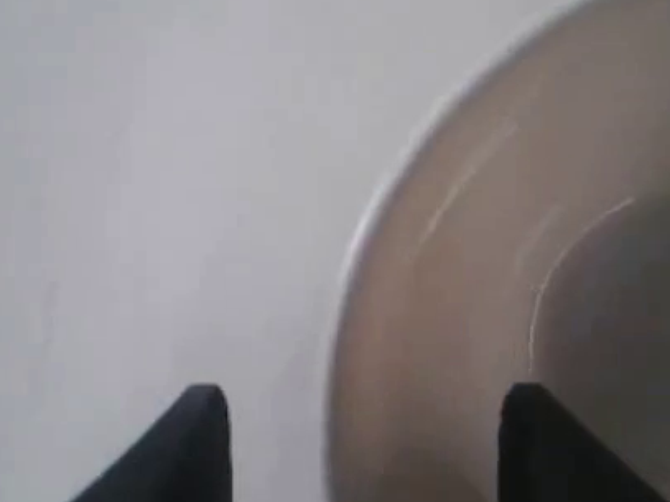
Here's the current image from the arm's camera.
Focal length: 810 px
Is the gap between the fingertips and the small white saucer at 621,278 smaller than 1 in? no
